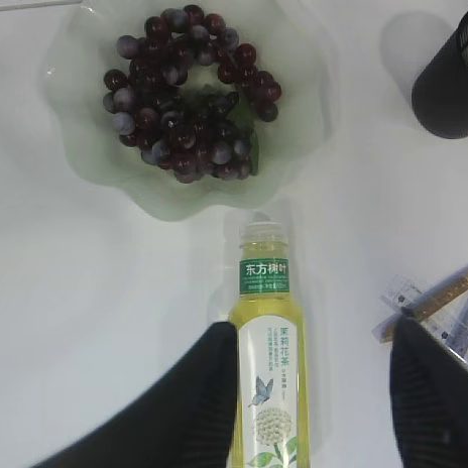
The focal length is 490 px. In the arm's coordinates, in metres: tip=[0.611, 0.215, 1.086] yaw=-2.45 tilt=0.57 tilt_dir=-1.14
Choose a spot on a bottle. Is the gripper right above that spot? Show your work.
Bottle: at (270, 446)
Going straight down, the gripper lands at: (252, 328)
Gap right in the picture ~ 0.015 m
Gap up in the picture ~ -0.082 m
Picture right, in the arm's axes = (cos(yaw), sin(yaw)) = (cos(-2.45), sin(-2.45)) = (-0.770, -0.638)
Picture up, in the arm's axes = (-sin(yaw), cos(yaw)) = (0.638, -0.770)
Move = gap right * picture right + gap up * picture up = 0.015 * (-0.770, -0.638) + (-0.082) * (0.638, -0.770) = (-0.064, 0.054) m
Goal = tip + move = (0.611, 0.215) + (-0.064, 0.054) = (0.547, 0.269) m
Distance to move = sqrt((-0.064)**2 + 0.054**2) = 0.084 m
Lined up (within 0.02 m)? 0.084 >= 0.02, so no
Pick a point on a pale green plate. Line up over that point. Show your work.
Pale green plate: at (82, 54)
Going straight down, the gripper lands at: (252, 328)
Gap right in the picture ~ -0.142 m
Gap up in the picture ~ 0.214 m
Picture right, in the arm's axes = (cos(yaw), sin(yaw)) = (cos(-2.45), sin(-2.45)) = (-0.770, -0.638)
Picture up, in the arm's axes = (-sin(yaw), cos(yaw)) = (0.638, -0.770)
Move = gap right * picture right + gap up * picture up = -0.142 * (-0.770, -0.638) + 0.214 * (0.638, -0.770) = (0.246, -0.074) m
Goal = tip + move = (0.611, 0.215) + (0.246, -0.074) = (0.857, 0.141) m
Distance to move = sqrt(0.246**2 + (-0.074)**2) = 0.257 m
Already lined up (within 0.02 m)? 0.257 >= 0.02, so no
